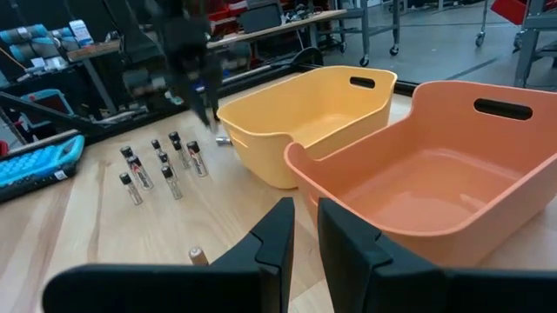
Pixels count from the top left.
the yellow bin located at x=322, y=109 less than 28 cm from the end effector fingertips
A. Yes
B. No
B
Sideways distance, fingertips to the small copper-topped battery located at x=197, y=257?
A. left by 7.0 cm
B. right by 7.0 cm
A
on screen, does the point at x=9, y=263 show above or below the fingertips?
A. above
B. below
B
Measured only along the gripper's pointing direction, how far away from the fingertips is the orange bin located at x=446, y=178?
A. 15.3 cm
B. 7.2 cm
A
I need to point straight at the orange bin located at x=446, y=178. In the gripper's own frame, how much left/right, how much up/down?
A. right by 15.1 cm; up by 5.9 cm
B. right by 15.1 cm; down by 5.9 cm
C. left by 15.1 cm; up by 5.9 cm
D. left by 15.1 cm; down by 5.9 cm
B
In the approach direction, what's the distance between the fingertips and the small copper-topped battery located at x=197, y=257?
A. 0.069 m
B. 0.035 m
A
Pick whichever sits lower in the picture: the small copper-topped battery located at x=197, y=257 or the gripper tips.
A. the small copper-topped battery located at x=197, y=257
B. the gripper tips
A
